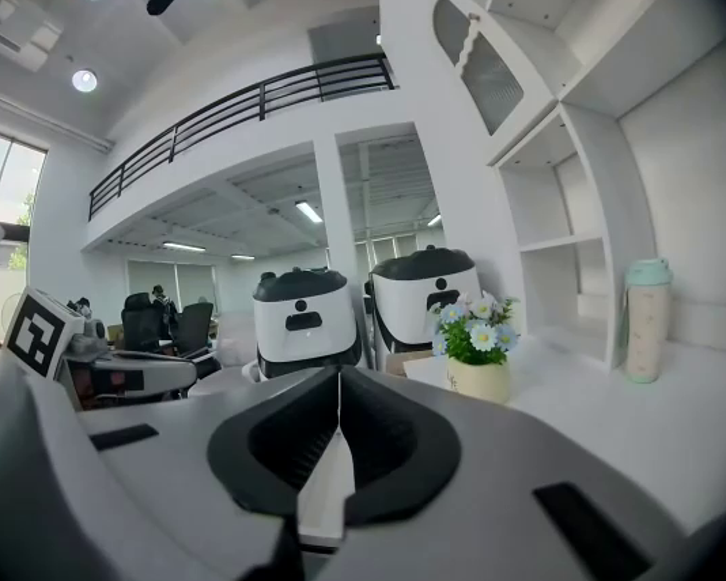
- i need the depth for the spot at pixel <404, 199>
Answer in m.
- 4.17 metres
- Does the spot at pixel <253, 274> or the spot at pixel <351, 238> sit farther from the camera?
- The spot at pixel <253, 274>
- Compute the depth of the spot at pixel <499, 218> in camera coordinates. Answer in m.
- 0.85 metres
- What's the range from the camera to the spot at pixel <371, 144>? Answer in m.
- 2.16 metres
- Quick one: depth of the spot at pixel <226, 196>? Answer in m.
- 2.32 metres
